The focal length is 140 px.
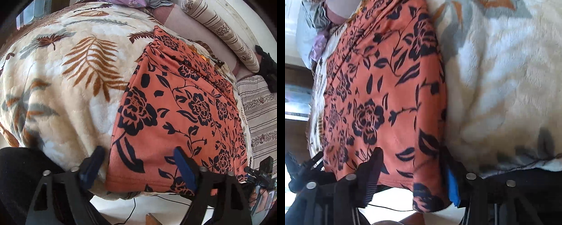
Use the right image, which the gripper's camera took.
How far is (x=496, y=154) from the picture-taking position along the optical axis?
9.8 cm

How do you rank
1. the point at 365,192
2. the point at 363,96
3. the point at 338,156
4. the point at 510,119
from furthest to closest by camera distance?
the point at 338,156 > the point at 363,96 > the point at 510,119 > the point at 365,192

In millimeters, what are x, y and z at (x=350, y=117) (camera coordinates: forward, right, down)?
(233, -135, 9)

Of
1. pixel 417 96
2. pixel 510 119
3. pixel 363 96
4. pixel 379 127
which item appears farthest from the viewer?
pixel 363 96

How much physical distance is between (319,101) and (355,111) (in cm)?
51.6

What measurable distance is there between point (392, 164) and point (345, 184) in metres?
0.088

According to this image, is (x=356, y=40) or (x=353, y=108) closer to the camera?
(x=353, y=108)

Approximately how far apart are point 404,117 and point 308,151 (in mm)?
1322

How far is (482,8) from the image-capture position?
96 millimetres

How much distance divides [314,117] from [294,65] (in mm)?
914

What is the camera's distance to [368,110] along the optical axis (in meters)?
0.194

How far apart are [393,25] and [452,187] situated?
211 millimetres

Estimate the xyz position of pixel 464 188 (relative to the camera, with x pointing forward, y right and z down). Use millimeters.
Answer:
(72, 25, 45)

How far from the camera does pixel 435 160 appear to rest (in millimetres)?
106

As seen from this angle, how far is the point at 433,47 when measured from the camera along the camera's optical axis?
12.1 cm

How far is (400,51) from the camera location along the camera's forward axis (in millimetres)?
163

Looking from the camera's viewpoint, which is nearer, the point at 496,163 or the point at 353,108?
the point at 496,163

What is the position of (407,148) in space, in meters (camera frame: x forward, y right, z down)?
(0.138, -0.016, 0.037)

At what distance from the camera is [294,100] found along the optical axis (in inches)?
35.65

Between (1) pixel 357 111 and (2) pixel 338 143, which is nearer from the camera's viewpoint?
(1) pixel 357 111

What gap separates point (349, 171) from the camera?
0.217m

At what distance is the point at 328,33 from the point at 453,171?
0.917 meters

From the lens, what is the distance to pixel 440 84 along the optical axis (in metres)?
0.118
